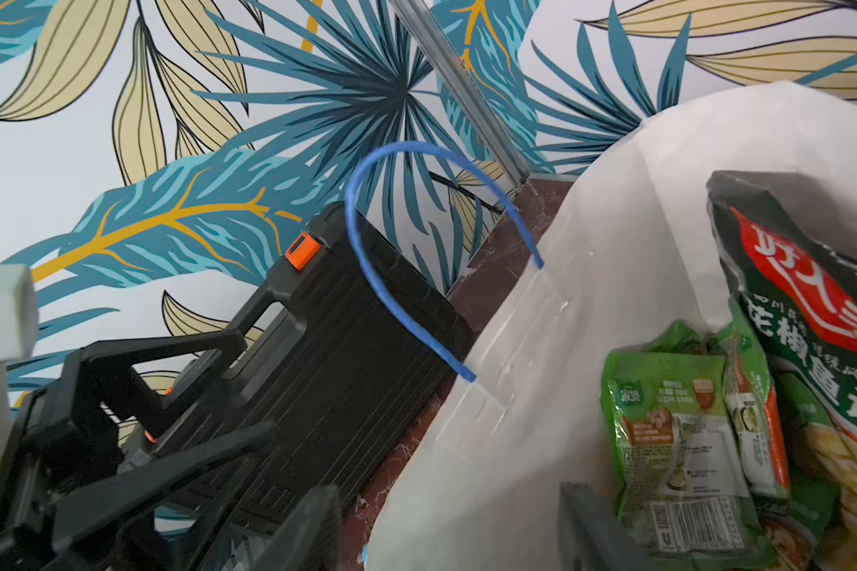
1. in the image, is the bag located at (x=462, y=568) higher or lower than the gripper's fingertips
Lower
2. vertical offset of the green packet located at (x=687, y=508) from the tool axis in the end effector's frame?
206 mm down
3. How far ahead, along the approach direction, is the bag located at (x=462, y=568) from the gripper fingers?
About 85 mm
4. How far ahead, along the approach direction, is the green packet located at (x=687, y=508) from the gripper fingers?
About 145 mm
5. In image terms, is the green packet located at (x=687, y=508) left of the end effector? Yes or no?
No
